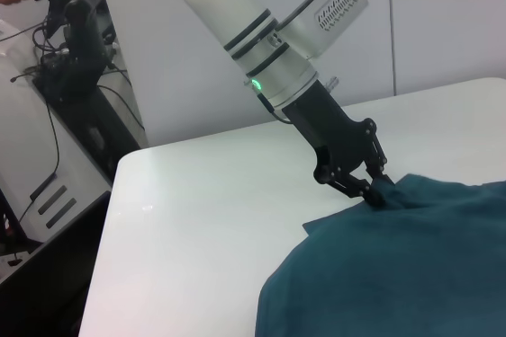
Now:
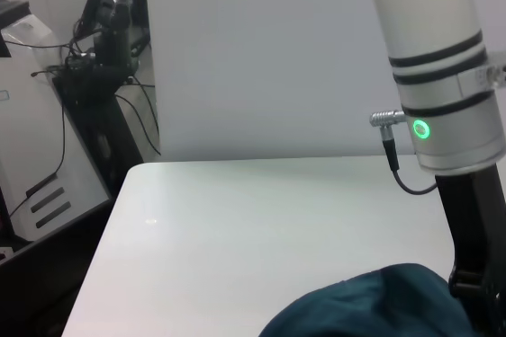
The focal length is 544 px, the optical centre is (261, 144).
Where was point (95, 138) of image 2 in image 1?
[87, 132]
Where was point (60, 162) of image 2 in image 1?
[57, 161]
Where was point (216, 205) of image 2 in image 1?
[207, 180]
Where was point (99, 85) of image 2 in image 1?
[79, 79]
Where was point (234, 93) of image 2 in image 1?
[206, 67]
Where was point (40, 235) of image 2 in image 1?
[52, 234]
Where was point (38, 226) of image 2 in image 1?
[48, 227]
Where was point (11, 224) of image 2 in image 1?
[22, 229]
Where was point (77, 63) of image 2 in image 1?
[53, 60]
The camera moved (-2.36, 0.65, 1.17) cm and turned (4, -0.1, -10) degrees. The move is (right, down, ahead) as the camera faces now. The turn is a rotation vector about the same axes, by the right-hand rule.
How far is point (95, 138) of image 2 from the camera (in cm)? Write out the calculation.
Match in image 1: (87, 132)
Lens distortion: small
Corrected for the turn = (87, 132) rotated by (-4, 0.1, 10) degrees = (90, 140)
Parallax in x = 90 - 95 = -5 px, too small to triangulate
Estimated depth ≈ 174.8 cm
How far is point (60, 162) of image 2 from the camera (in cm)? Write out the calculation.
Match in image 1: (57, 161)
Lens distortion: small
Corrected for the turn = (57, 161) rotated by (-4, 0.1, 10) degrees = (54, 163)
Parallax in x = 54 - 60 = -6 px, too small to triangulate
Estimated depth ≈ 171.7 cm
